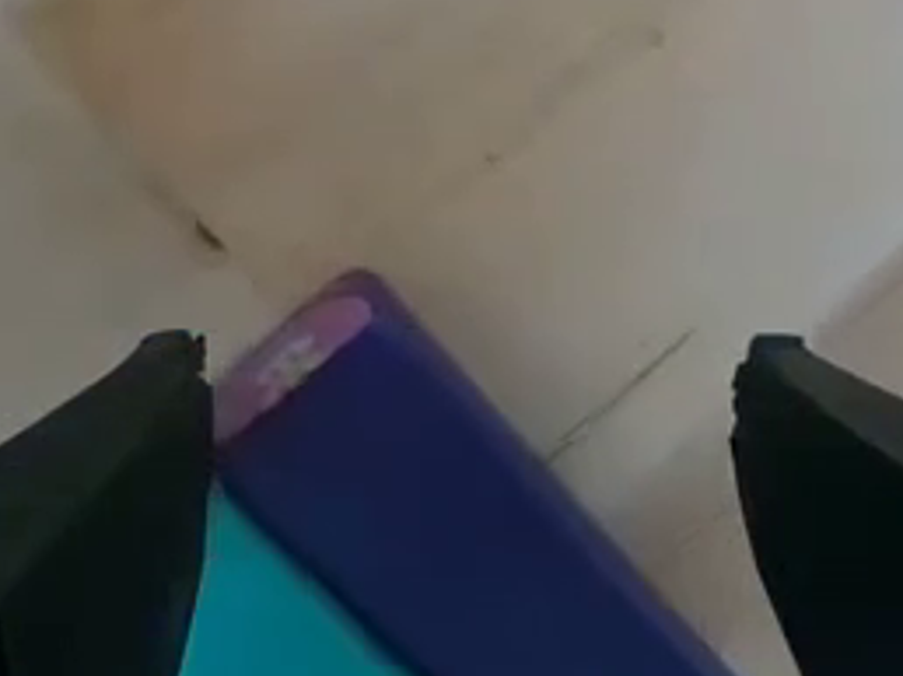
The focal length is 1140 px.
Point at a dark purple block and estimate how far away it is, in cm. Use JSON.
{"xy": [383, 474], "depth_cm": 11.5}
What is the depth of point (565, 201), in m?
0.127
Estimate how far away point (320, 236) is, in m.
0.121
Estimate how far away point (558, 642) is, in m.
0.124
